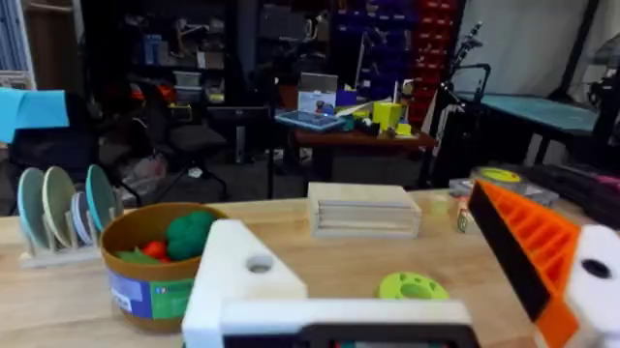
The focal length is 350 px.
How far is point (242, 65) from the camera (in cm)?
357.6
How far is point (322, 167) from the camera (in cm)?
170.5
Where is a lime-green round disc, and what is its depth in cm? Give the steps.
Pixel: (403, 284)
Edge pixels: (380, 285), (442, 286)
Apparent span = sqrt((442 - 380)^2 + (286 - 285)^2) = 62 px
Physical span: about 8.3 cm
Distance from the camera = focal length * physical span / apparent span = 350 * 8.3 / 62 = 46.9 cm
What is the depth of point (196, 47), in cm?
354.9
